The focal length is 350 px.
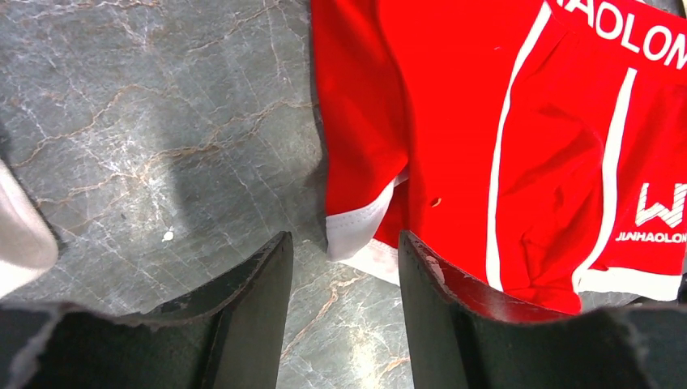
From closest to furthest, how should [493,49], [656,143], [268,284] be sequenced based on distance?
[268,284] → [493,49] → [656,143]

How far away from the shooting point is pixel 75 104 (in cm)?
12.2

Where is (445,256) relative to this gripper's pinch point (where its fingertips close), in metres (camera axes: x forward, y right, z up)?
(0.010, 0.046, -0.009)

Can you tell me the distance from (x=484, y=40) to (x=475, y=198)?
0.069 m

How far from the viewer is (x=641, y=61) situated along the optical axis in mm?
208

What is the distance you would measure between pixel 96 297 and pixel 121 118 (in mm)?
71

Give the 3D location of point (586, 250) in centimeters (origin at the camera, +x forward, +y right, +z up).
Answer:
(20.3, 13.9, -3.2)

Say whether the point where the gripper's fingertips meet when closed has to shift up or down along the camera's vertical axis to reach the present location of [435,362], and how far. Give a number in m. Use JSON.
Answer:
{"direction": "down", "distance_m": 0.023}

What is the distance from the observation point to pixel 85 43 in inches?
4.69

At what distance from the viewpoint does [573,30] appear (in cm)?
18.2

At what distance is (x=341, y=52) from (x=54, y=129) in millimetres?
107

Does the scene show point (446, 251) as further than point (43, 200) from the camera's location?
Yes

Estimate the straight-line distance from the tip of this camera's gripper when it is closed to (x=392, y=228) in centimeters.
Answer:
3.2

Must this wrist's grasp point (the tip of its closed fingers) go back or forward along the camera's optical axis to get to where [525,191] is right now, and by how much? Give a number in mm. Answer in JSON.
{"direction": "forward", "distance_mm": 36}

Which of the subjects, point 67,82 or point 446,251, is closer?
point 67,82

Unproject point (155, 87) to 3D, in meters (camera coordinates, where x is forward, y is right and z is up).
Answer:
(0.129, -0.072, 0.040)

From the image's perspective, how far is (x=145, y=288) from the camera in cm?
14.3

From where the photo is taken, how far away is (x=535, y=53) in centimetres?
17.1

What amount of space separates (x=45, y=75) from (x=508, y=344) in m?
0.155

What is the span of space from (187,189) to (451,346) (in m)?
0.115

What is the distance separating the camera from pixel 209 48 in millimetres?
133

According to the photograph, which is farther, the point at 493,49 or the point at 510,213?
the point at 510,213

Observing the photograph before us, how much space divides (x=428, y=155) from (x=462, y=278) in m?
0.064

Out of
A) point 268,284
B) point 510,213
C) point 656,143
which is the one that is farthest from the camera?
point 656,143

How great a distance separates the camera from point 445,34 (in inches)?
5.62

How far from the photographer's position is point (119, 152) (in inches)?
5.10

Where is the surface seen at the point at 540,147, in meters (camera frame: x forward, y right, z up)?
(0.187, 0.103, 0.026)
